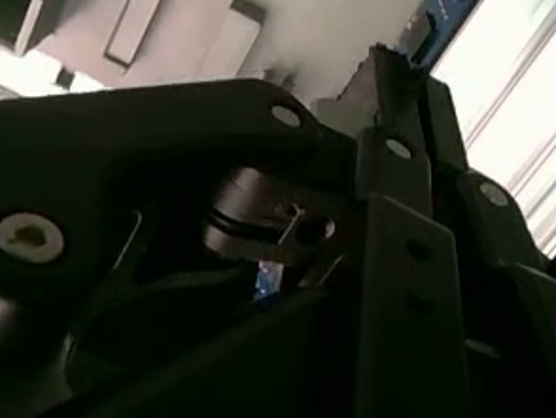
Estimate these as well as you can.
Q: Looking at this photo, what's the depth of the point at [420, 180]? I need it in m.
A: About 0.119 metres.
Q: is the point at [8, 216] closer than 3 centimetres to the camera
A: No.
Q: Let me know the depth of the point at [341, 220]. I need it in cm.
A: About 10.6 centimetres.
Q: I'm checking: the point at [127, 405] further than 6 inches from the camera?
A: No.
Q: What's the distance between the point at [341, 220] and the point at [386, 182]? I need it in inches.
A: About 0.4 inches.
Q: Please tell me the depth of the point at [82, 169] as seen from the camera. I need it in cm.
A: About 8.8 centimetres.
